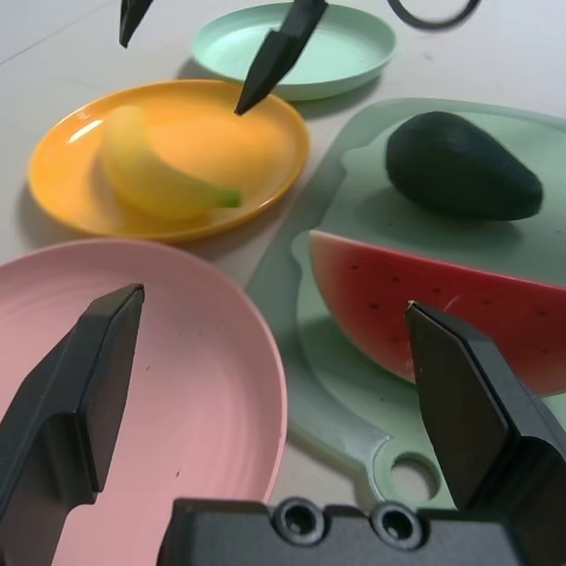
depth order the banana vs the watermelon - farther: The banana
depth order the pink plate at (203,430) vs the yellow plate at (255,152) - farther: The yellow plate
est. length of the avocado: 0.083 m
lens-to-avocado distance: 0.238 m
